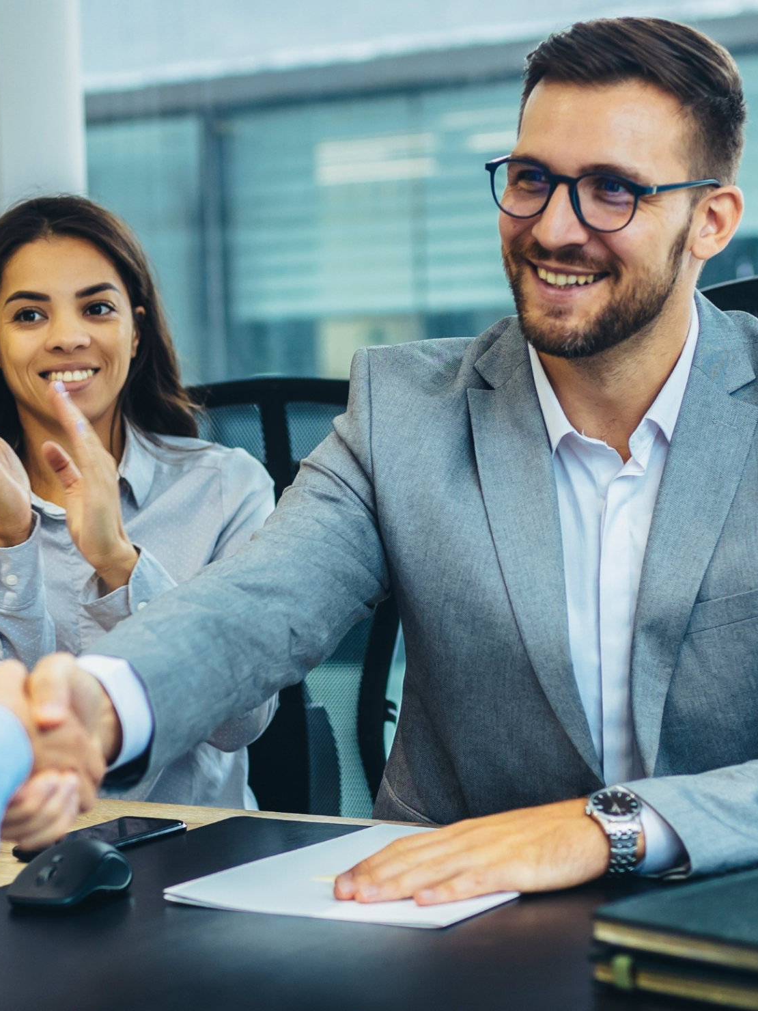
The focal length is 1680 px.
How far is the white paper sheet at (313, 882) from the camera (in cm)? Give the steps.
Opposite edges: (164, 891), (517, 895)
Actual span ≈ 28.3 cm
Span in the image = √((517 - 164)² + (895 - 891)²) = 353 px
Distance from the camera = focal length · actual span / span in the image = 1680 · 28.3 / 353 = 134.7 cm
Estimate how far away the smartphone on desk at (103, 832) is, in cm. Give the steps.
Opposite edges: (23, 862), (171, 819)
Actual span ≈ 14.8 cm
Span in the image = √((171 - 23)² + (862 - 819)²) = 154 px
Distance from the camera = focal length · actual span / span in the image = 1680 · 14.8 / 154 = 161.5 cm
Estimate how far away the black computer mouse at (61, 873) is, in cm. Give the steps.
Opposite edges: (7, 898), (125, 857)
Actual span ≈ 10.1 cm
Span in the image = √((125 - 7)² + (898 - 857)²) = 125 px
Distance from the camera = focal length · actual span / span in the image = 1680 · 10.1 / 125 = 135.7 cm
